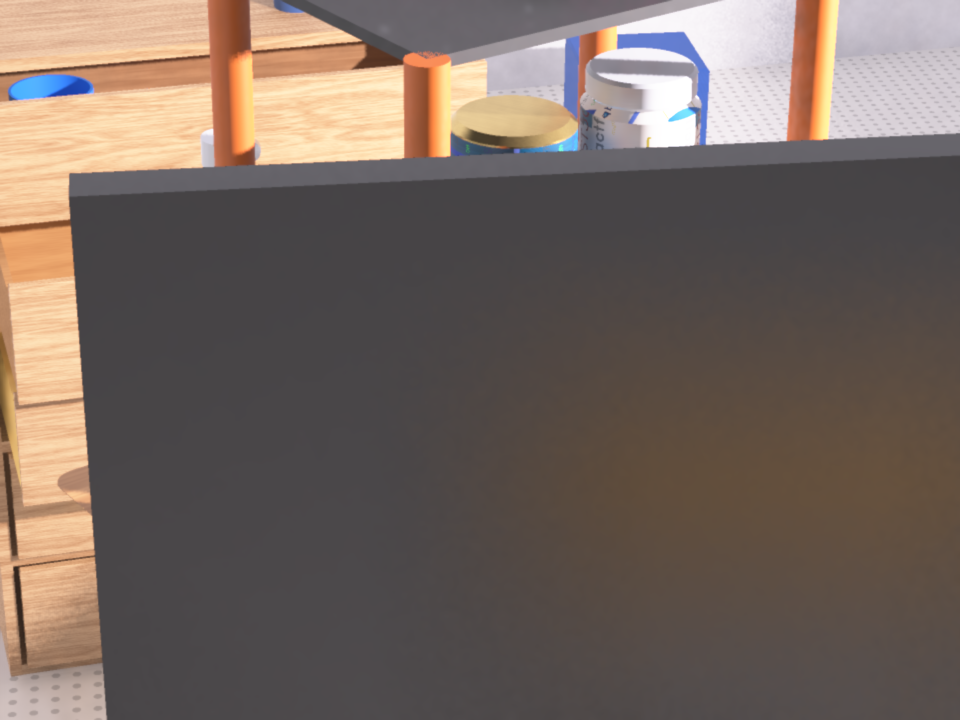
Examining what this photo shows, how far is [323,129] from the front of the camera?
2601 mm

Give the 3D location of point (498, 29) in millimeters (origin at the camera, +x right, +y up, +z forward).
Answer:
(9, 152, 1131)

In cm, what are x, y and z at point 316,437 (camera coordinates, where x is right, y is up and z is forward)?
(-5.7, -2.7, 85.3)

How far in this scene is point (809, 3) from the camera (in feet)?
4.009

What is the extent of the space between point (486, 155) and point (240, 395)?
0.118 m

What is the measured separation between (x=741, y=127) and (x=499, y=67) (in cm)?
48.2

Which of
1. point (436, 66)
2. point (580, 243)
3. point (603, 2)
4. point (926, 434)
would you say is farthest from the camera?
point (603, 2)

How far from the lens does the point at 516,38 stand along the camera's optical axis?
3.680ft

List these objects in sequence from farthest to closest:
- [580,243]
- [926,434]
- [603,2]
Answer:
[603,2] > [926,434] > [580,243]

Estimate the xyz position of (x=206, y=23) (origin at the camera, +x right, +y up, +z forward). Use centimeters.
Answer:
(-29.8, 36.7, 267.3)

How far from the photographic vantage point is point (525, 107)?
1253 millimetres

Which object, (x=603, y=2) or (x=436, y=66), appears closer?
(x=436, y=66)

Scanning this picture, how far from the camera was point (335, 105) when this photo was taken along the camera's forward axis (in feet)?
8.508

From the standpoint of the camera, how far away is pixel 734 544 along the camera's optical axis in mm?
897

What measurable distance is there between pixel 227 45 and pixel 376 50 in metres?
1.644

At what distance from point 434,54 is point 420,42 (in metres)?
0.017

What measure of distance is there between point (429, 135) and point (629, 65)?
0.634ft

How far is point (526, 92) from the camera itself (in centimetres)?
465.0

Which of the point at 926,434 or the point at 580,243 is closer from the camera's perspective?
the point at 580,243

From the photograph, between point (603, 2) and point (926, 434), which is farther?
point (603, 2)

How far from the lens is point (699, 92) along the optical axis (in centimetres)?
396.7

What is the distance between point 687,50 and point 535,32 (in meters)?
2.938

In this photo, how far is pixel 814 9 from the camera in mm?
1222
